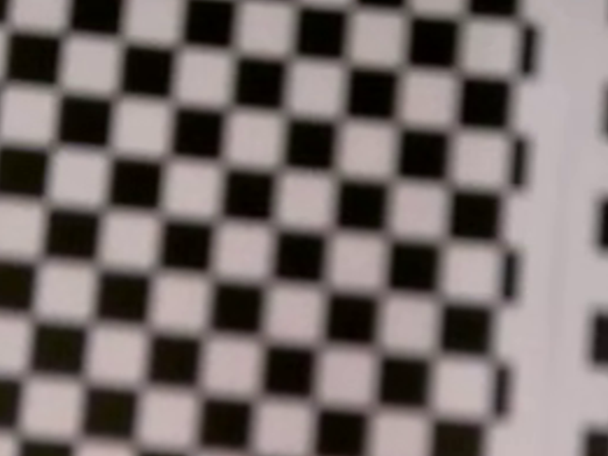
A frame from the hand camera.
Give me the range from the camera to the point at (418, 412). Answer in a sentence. In camera coordinates, the point at (418, 412) has a depth of 87 mm.
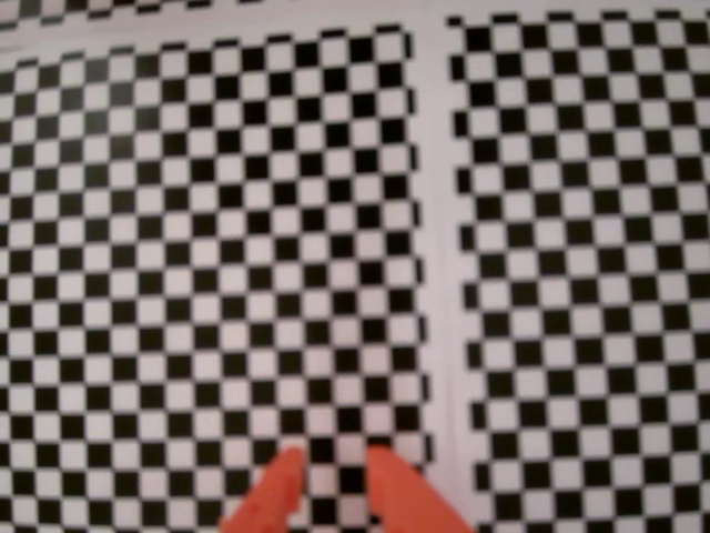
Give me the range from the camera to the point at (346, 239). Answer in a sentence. In camera coordinates, the point at (346, 239) has a depth of 87 mm.
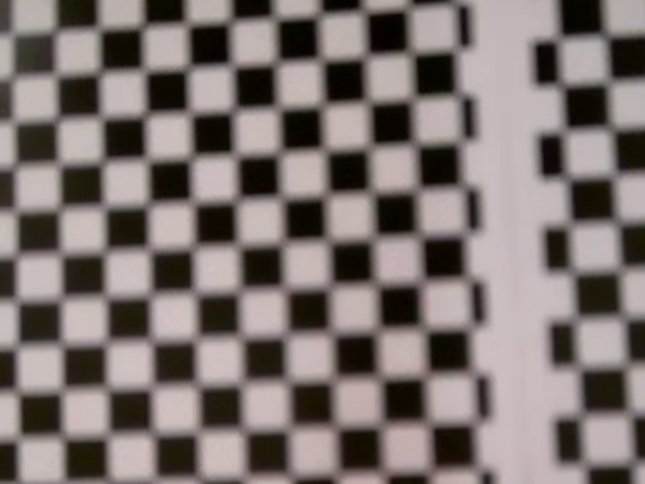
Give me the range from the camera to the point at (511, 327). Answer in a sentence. In camera coordinates, the point at (511, 327) has a depth of 83 mm.
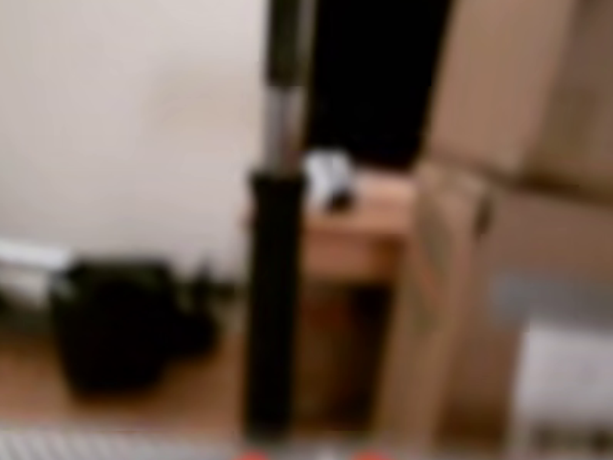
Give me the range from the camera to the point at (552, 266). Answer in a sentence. In camera coordinates, the point at (552, 266) has a depth of 441 mm.
